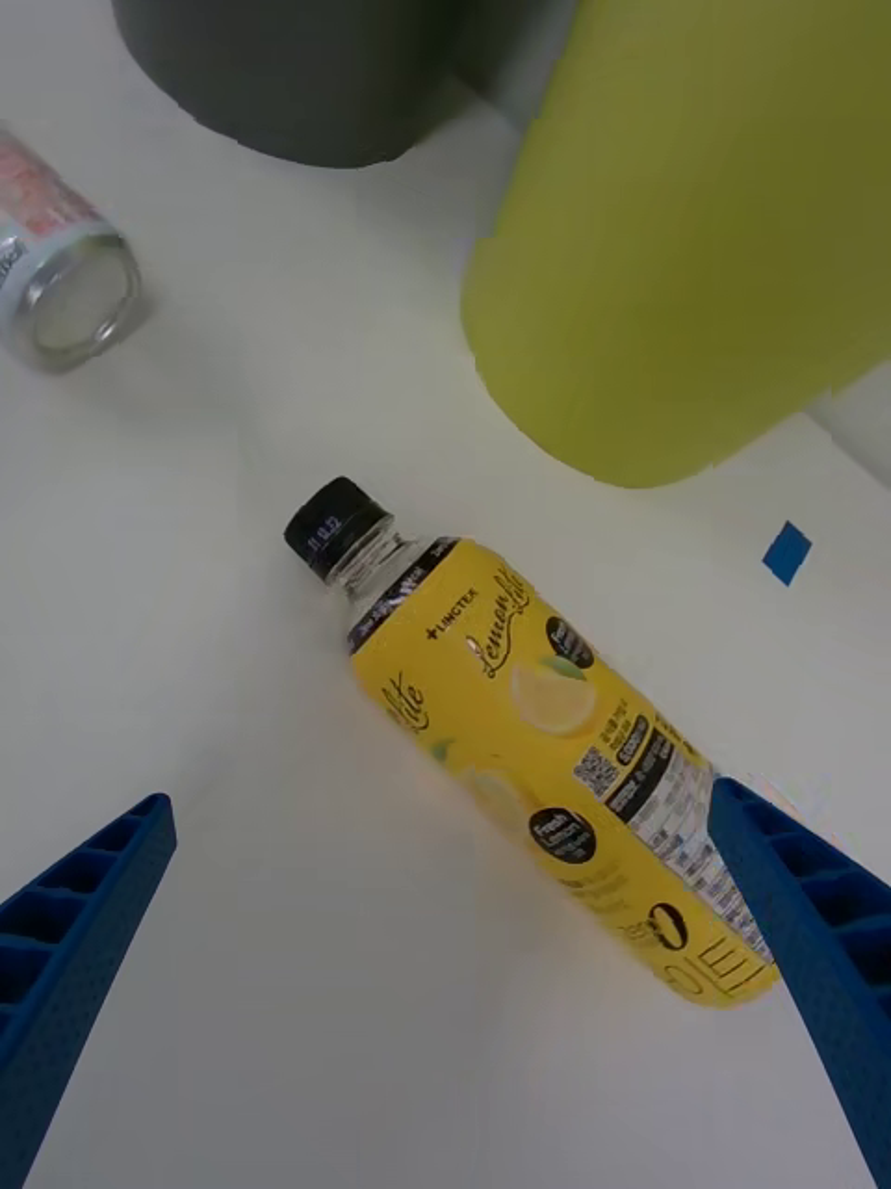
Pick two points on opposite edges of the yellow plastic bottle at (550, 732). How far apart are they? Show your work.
Real span ≈ 6.0 cm
Opposite edges: (479, 805), (612, 670)
Span in the image = √((612 - 479)² + (805 - 670)²) = 190 px
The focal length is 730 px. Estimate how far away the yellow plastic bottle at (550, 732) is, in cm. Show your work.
Distance from the camera = focal length · real span / span in the image = 730 · 6.0 / 190 = 23.1 cm
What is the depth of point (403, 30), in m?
0.30
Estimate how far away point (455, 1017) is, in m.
0.23
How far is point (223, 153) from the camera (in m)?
0.33
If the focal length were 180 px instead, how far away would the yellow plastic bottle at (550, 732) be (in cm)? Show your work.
Distance from the camera = focal length · real span / span in the image = 180 · 6.0 / 190 = 5.7 cm
